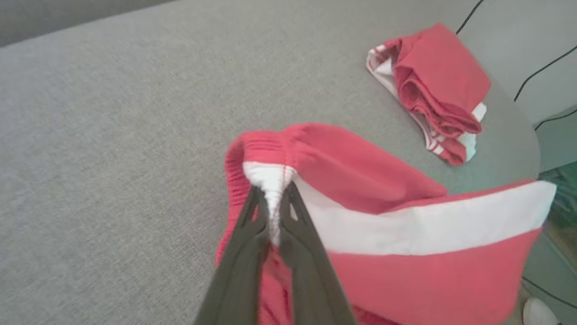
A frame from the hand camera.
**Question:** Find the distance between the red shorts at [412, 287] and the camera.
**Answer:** 6.3 inches

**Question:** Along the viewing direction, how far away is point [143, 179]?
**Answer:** 6.7 inches

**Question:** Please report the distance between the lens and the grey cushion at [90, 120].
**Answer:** 6.8 inches

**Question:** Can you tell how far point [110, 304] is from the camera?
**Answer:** 5.4 inches

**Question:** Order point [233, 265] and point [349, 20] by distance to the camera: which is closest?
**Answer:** Point [233, 265]

